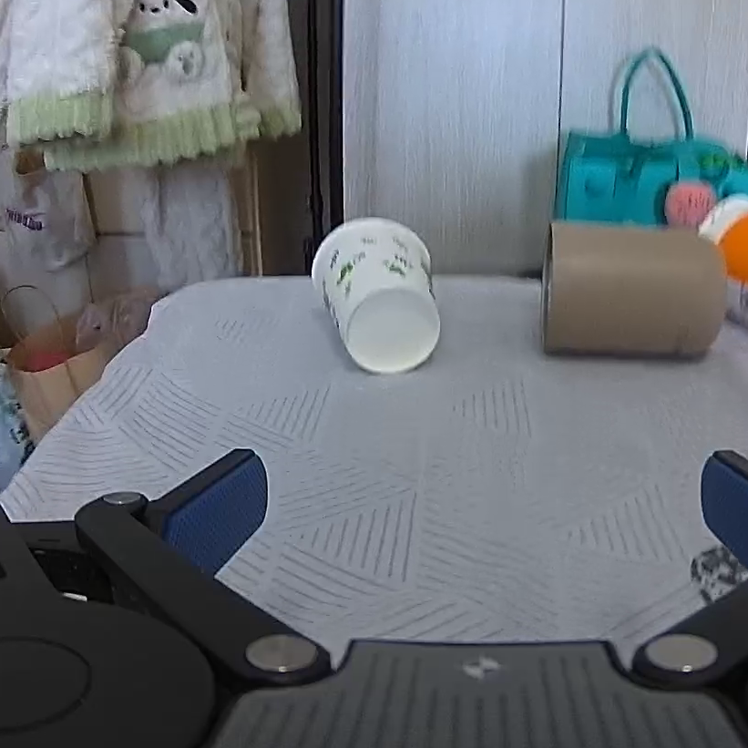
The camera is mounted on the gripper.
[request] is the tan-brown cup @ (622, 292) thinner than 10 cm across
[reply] Yes
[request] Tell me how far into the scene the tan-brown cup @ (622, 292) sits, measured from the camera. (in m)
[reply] 0.368 m
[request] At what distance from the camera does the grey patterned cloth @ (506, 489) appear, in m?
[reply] 0.270 m
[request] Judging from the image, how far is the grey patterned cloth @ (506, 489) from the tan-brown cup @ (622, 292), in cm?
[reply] 14.5 cm
